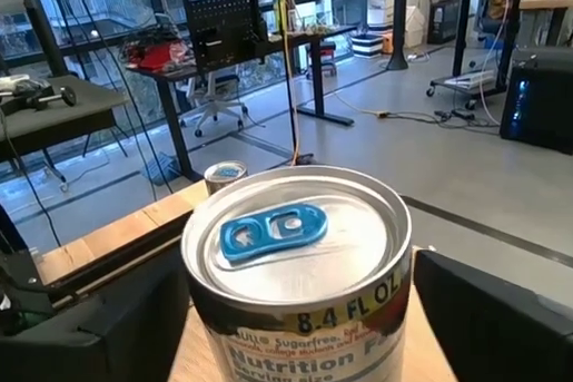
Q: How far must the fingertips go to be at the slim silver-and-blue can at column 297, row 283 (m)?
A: about 0.044 m
